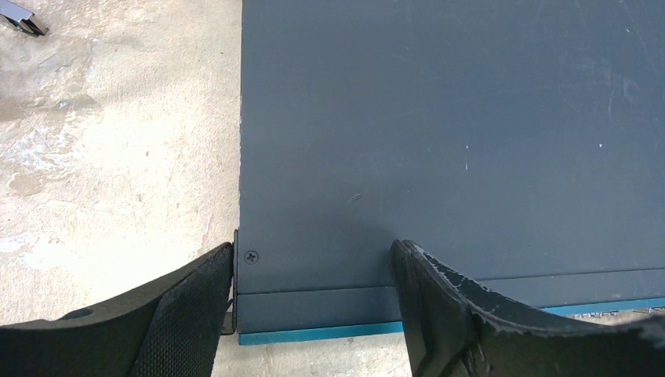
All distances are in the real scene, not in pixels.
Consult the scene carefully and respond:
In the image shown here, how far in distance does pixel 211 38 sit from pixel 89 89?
6.9 centimetres

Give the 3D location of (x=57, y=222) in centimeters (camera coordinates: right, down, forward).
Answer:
(-13.5, 1.5, 16.0)

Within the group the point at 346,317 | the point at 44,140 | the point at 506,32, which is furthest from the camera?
the point at 506,32

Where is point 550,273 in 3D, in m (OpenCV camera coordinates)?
(0.109, 0.042, 0.171)

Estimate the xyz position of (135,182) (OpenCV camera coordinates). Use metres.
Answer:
(-0.104, -0.005, 0.171)

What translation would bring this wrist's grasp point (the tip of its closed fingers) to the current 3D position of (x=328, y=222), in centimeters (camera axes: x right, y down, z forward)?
(0.4, -1.1, 0.0)

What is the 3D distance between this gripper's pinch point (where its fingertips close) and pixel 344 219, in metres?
0.016

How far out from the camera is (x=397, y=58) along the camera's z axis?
17.1 cm

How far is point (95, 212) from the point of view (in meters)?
0.165

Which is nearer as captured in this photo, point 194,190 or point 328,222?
point 328,222

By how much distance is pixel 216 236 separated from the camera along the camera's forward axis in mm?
177

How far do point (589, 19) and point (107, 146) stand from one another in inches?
11.44

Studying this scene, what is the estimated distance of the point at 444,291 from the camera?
8.8 cm

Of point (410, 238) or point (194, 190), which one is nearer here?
point (410, 238)

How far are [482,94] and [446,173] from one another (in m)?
0.051

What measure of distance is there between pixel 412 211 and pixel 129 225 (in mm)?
140

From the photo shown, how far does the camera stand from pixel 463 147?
0.171 meters

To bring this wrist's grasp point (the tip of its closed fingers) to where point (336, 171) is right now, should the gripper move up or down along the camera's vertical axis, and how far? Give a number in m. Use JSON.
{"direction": "up", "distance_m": 0.033}

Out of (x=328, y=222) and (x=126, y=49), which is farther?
(x=126, y=49)

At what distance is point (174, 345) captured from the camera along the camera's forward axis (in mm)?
83

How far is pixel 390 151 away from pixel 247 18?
91 mm

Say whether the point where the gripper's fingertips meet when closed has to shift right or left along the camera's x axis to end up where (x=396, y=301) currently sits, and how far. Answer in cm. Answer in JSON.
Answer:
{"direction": "right", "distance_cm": 3.4}

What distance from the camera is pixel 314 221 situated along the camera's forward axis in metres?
0.147

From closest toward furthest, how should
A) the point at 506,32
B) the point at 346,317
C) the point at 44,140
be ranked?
the point at 346,317 → the point at 44,140 → the point at 506,32

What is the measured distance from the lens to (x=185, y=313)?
9.0 centimetres

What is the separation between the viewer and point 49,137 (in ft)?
0.541

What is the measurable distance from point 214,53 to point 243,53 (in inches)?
2.02
